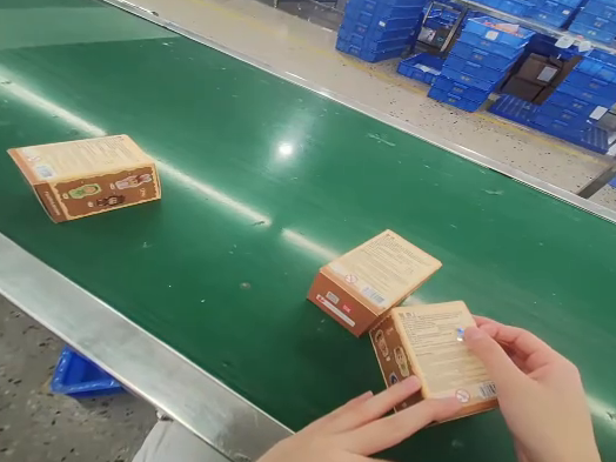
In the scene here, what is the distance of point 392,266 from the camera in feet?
1.120

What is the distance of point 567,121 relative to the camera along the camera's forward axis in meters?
2.486

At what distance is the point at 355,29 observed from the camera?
2720 millimetres

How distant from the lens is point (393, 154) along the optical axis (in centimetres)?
63.1

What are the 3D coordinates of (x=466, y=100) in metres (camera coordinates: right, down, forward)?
(1.196, -1.286, 2.514)

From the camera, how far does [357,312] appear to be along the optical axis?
0.328 metres

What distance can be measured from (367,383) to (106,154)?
388 mm

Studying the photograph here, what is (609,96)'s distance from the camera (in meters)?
2.317

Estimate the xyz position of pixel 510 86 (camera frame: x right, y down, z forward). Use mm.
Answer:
(1862, -1750, 3005)

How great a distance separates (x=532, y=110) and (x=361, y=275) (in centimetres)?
323.2

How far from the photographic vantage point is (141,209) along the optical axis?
456mm

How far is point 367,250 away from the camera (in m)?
0.354

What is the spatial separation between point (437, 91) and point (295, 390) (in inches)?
115.50

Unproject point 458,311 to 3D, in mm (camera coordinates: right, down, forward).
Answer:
(133, 92, 313)

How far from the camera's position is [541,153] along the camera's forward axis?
2.283m

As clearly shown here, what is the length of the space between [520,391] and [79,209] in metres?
0.445
